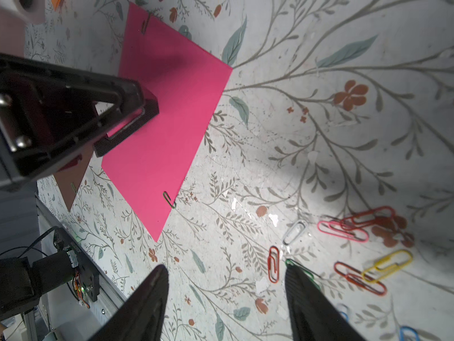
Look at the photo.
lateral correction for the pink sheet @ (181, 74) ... Left
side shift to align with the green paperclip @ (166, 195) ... Left 73 mm
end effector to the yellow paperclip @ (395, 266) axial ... 12 mm
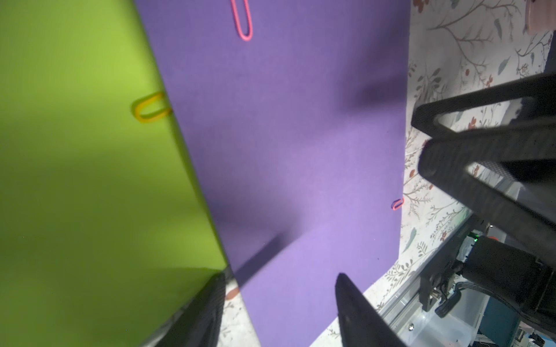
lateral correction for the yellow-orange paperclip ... Left
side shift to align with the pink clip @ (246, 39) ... Left 12 mm
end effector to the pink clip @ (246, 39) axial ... 27 mm
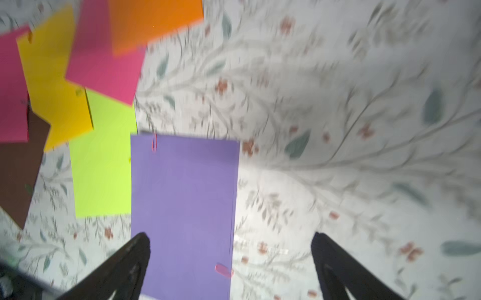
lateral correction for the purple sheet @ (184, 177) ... Left
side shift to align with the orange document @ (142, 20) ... Left 128 mm
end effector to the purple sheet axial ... 113 mm
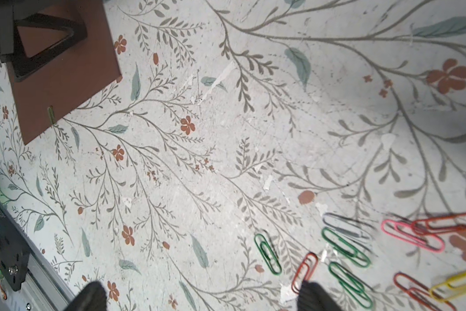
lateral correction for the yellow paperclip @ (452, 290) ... Right
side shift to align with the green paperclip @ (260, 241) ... Right 37 mm
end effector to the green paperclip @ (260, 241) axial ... 89 mm
